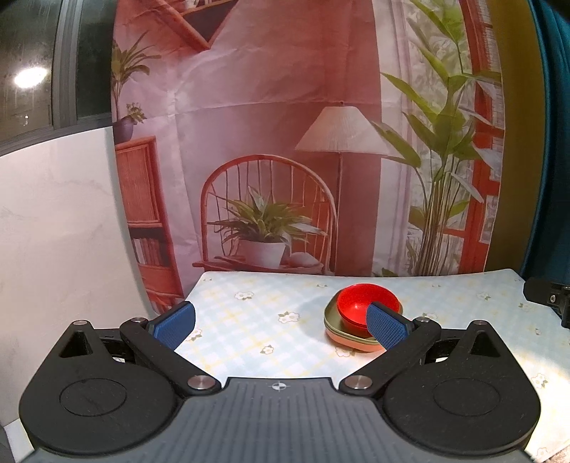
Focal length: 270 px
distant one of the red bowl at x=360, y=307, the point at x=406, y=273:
the point at x=406, y=273
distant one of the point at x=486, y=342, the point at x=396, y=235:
the point at x=396, y=235
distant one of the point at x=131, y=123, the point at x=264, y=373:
the point at x=131, y=123
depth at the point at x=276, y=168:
712 millimetres
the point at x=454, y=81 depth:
503 millimetres
